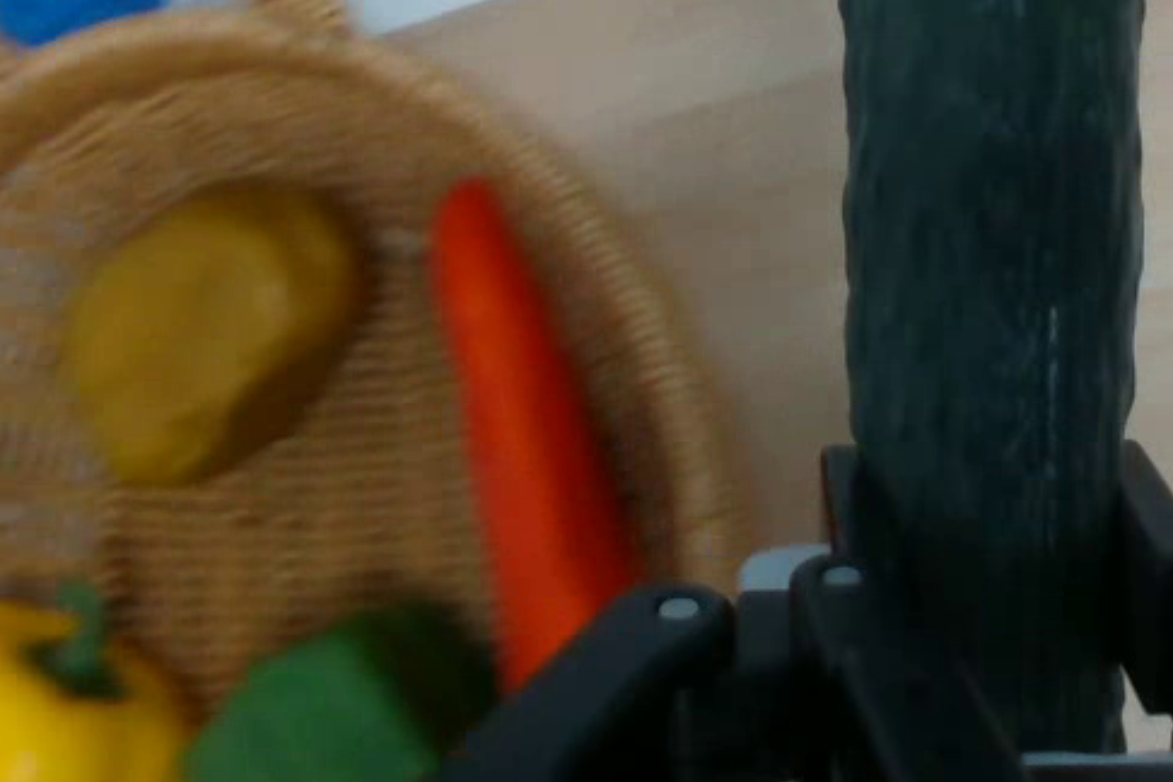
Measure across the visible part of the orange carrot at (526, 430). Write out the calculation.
Real span ≈ 3.0 cm
Edge pixels: (467, 440), (593, 419)
Span in pixels = √((593 − 467)² + (440 − 419)²) = 128 px
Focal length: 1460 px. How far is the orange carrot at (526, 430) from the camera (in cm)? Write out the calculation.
Depth = focal length × real span / span in pixels = 1460 × 3.0 / 128 = 34.2 cm
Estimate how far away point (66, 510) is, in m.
0.411
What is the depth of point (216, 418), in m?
0.365
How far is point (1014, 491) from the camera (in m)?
0.166
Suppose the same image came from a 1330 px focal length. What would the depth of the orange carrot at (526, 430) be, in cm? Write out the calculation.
Depth = focal length × real span / span in pixels = 1330 × 3.0 / 128 = 31.2 cm
